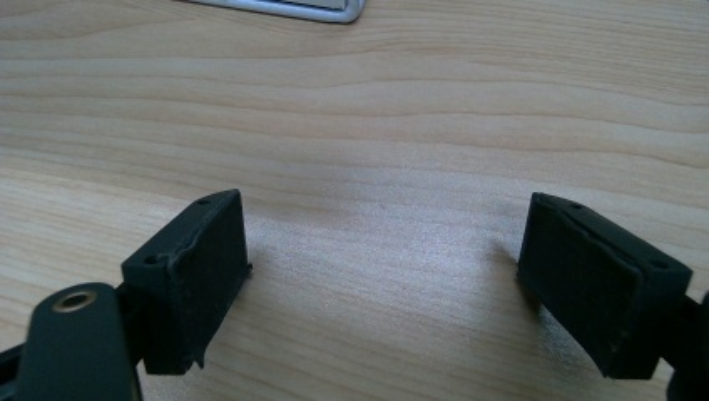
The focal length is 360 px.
- Estimate depth: pixel x=358, y=284. Use centimeters. Answer in JSON.
- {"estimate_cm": 9.9}
- Is it pixel x=571, y=174 or pixel x=290, y=19 that's closer to the camera? Answer in JSON.
- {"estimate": "pixel x=571, y=174"}
- What is the distance between pixel x=40, y=27 and pixel x=358, y=284, measured point to point in centimeters? Answer in JSON.
- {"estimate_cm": 16.6}
- When you look at this photo, can you tell me which of the two, pixel x=40, y=27 or pixel x=609, y=321, is positioned farther away from the camera that took it? Answer in JSON.
- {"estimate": "pixel x=40, y=27"}
- How far does the camera sit from pixel x=186, y=71 in centimeters? Answer in JSON.
- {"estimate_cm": 13.6}
